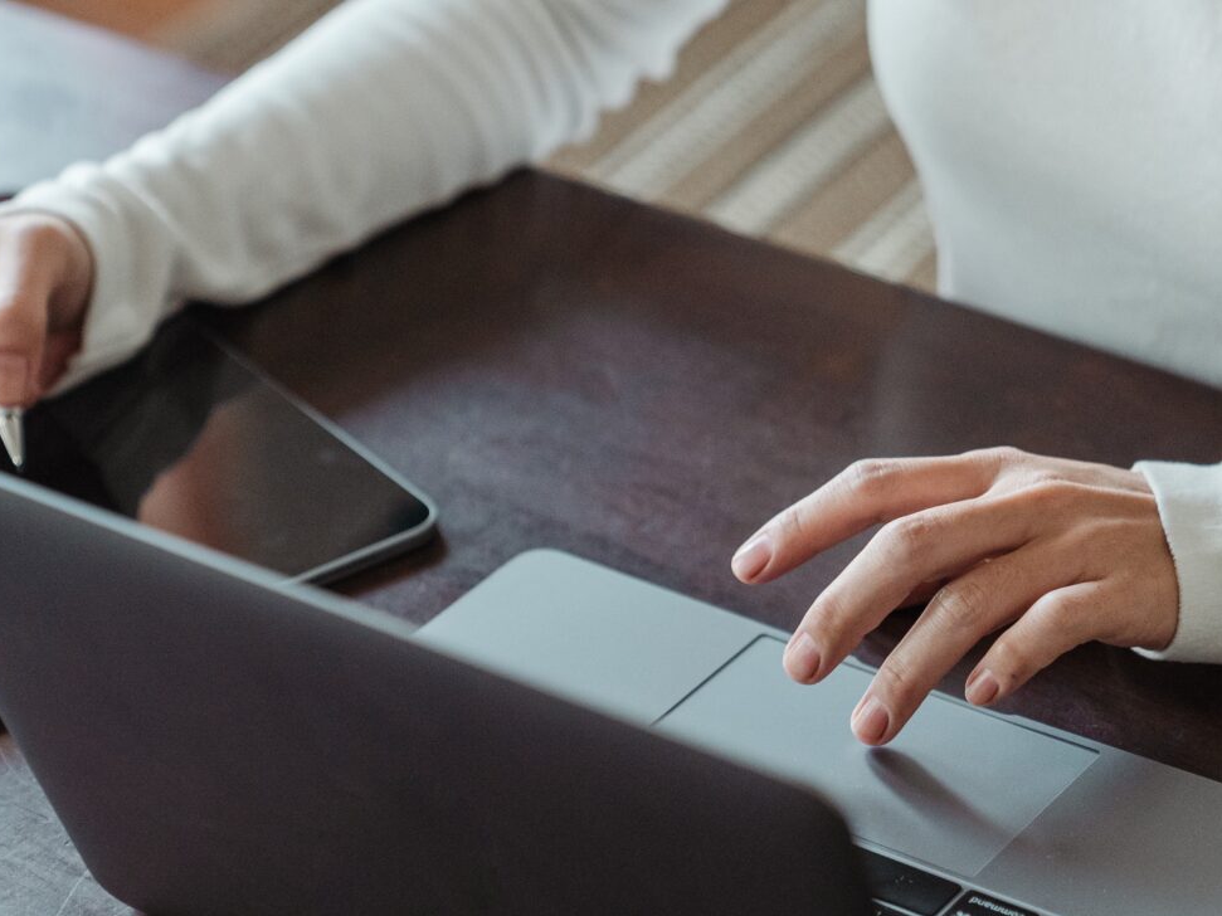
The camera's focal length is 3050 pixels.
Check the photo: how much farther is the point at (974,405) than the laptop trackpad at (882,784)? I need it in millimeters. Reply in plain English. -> Compared with the laptop trackpad at (882,784), the point at (974,405) is farther from the lens by 168 mm.
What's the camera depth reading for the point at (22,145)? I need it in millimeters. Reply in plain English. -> In camera coordinates, the point at (22,145) has a depth of 1143 mm.
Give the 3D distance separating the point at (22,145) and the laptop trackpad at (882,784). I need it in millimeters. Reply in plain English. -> Measured in 3D, the distance from the point at (22,145) to the laptop trackpad at (882,784) is 501 mm.
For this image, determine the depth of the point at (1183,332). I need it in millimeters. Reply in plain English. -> Looking through the camera, the point at (1183,332) is about 1097 mm away.
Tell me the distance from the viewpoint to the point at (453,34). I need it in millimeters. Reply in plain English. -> Seen from the camera, the point at (453,34) lies at a depth of 1125 mm.
